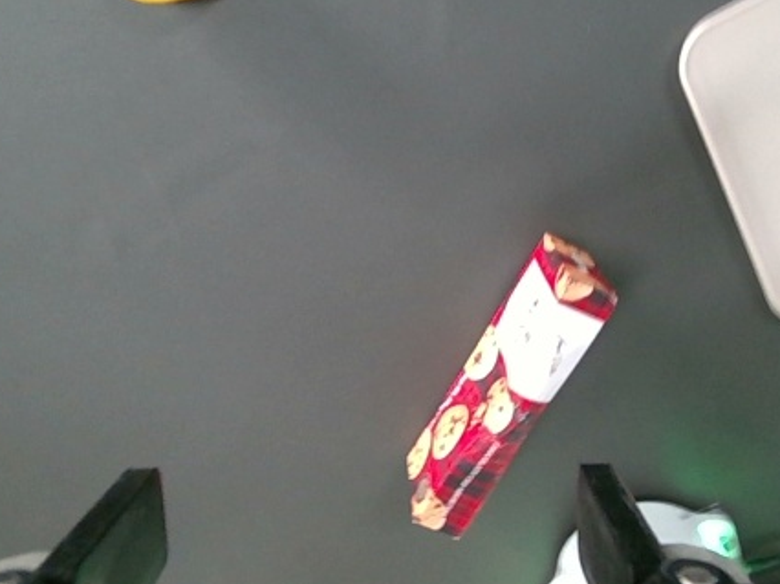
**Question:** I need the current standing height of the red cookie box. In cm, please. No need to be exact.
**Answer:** 9 cm

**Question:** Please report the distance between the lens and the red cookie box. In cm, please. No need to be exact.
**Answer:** 49 cm

